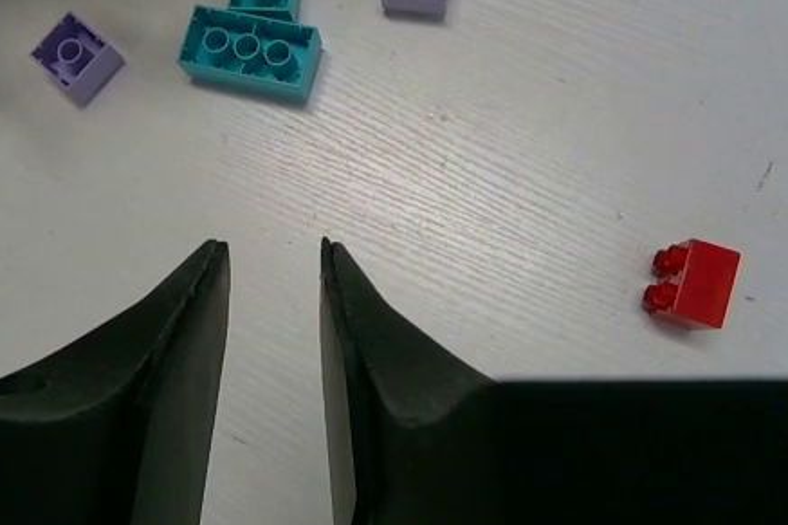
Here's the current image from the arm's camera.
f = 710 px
<question>If a sheet were pulled sideways across the picture so it covered the teal plastic brick at (264, 56) before the lavender plastic brick at (76, 56), which side would it come from, right or left?</question>
<answer>right</answer>
<question>If objects are stored in an array ordered by image column, with index 0 at the left, which gets index 0: the teal plastic brick at (264, 56) or the lavender plastic brick at (76, 56)?</question>
<answer>the lavender plastic brick</answer>
